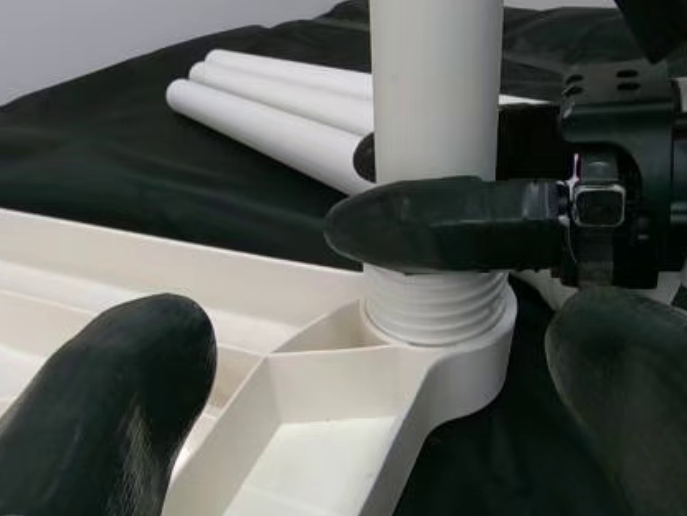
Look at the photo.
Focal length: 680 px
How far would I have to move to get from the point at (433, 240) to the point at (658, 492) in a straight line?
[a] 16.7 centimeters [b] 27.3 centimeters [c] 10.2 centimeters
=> [c]
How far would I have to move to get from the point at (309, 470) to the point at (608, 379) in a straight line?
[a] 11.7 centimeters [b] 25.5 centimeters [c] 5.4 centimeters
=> [a]
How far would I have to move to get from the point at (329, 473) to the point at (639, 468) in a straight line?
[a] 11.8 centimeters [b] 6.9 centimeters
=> [a]
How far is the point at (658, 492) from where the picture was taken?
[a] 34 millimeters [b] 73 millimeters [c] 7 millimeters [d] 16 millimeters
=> [b]
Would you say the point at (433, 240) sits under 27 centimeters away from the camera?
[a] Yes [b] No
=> [a]
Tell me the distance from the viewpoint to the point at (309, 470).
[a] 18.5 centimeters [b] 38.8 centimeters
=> [a]
